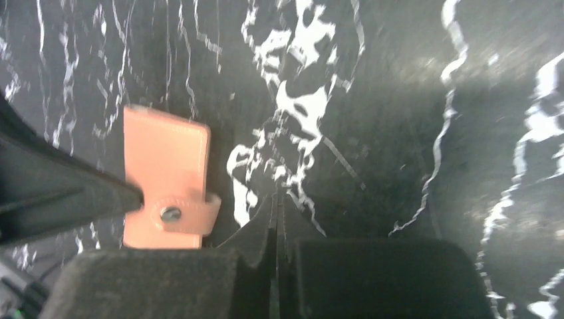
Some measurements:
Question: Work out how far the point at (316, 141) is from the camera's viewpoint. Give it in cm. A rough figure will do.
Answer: 14

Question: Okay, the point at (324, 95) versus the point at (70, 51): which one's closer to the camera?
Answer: point at (324, 95)

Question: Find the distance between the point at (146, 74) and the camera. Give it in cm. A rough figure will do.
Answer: 19

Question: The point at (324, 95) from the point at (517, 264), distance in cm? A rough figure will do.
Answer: 10

